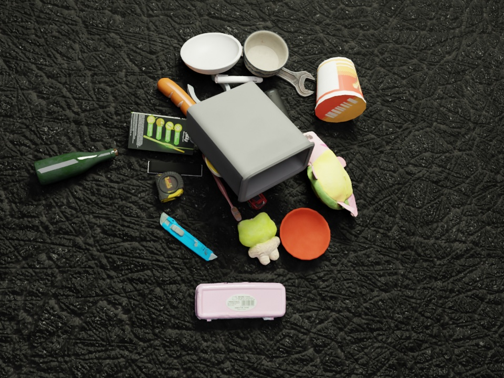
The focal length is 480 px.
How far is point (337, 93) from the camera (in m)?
1.151
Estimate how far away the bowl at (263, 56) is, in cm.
120.7
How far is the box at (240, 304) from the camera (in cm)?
106.0
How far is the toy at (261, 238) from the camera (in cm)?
110.0
